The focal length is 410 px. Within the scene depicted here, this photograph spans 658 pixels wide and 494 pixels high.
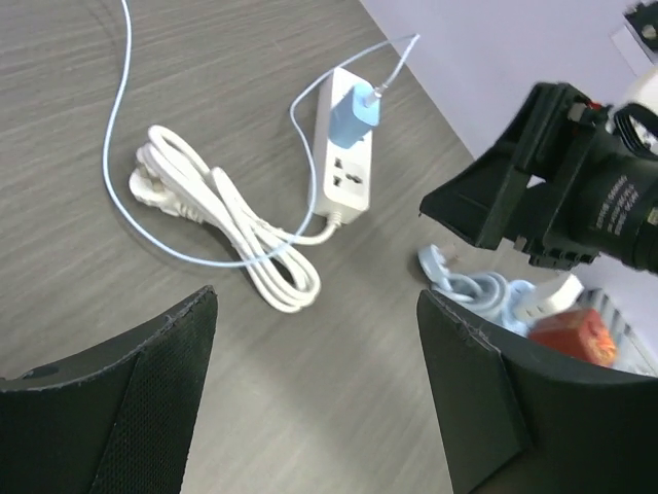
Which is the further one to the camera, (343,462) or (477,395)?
(343,462)

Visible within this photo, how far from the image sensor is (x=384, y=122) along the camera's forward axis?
472mm

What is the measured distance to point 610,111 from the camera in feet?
0.740

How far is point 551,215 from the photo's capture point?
0.751ft

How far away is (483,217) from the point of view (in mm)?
259

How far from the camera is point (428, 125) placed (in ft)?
1.691

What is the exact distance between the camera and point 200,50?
37.1 centimetres

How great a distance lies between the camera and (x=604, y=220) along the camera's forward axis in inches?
8.45

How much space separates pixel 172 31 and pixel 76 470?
390mm

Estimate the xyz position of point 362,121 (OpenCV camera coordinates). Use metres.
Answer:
(0.028, -0.109, 0.346)

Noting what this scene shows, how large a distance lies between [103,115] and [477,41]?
449mm

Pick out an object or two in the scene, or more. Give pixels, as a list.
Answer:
- coiled white cord (227, 226)

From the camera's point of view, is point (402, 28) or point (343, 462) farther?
point (402, 28)

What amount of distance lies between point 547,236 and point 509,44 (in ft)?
1.215

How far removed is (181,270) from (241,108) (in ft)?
0.546

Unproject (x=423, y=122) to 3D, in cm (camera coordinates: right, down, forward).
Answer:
(11.8, -16.0, 51.2)

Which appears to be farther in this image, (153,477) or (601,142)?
(601,142)

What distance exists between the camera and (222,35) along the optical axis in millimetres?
390
